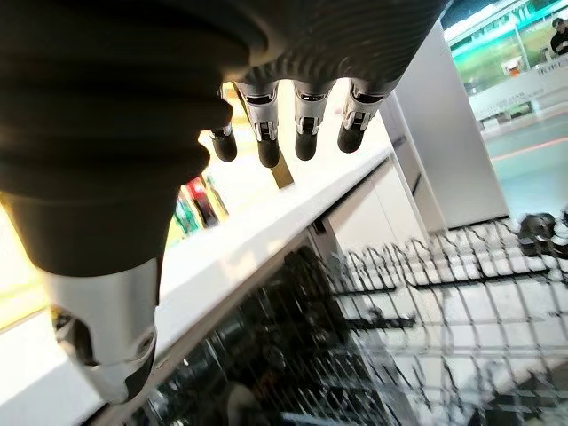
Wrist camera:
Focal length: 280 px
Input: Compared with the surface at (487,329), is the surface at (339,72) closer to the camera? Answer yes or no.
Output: yes
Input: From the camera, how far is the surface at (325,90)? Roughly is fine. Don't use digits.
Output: one hundred thirty-one millimetres
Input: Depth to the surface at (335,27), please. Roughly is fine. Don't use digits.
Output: seventy-two millimetres
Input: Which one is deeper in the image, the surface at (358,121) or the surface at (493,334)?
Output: the surface at (493,334)
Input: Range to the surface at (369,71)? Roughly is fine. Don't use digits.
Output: ninety-two millimetres
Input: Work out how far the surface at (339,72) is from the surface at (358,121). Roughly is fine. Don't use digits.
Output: sixty-six millimetres
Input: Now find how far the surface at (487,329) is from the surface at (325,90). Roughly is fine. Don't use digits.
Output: four hundred forty-two millimetres
